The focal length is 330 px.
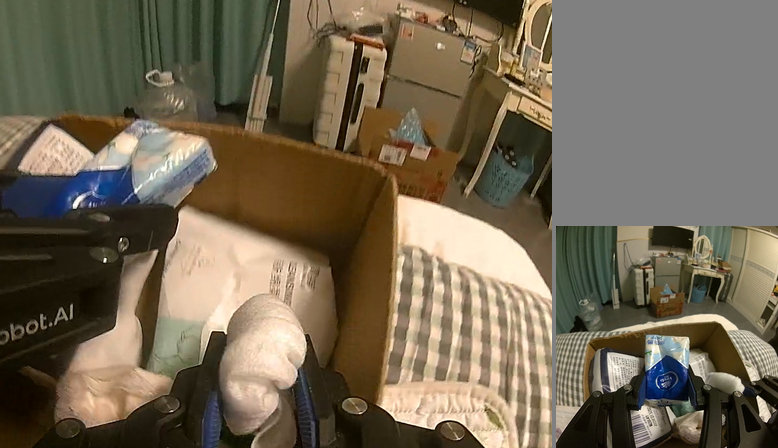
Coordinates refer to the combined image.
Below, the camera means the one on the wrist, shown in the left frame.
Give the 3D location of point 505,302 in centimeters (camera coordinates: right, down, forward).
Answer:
(19.7, 6.0, 22.4)

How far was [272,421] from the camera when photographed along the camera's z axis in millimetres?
92

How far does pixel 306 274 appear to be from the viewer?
177 mm

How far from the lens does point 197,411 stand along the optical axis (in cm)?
7.0

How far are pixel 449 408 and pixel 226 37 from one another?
204.1cm

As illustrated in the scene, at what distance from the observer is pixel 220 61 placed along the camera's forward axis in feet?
6.030

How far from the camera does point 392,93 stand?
1410mm

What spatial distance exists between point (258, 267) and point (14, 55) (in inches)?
55.34

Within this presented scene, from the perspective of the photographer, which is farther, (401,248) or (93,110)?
(93,110)

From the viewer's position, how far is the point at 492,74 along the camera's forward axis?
52.78 inches

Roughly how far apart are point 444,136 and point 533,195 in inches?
39.32

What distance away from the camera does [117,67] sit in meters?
1.602

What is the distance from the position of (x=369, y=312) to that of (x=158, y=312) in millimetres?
106

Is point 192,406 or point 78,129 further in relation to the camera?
point 78,129

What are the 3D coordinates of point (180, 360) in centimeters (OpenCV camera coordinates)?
(-4.4, 6.2, 13.7)

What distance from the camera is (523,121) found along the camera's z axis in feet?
4.930
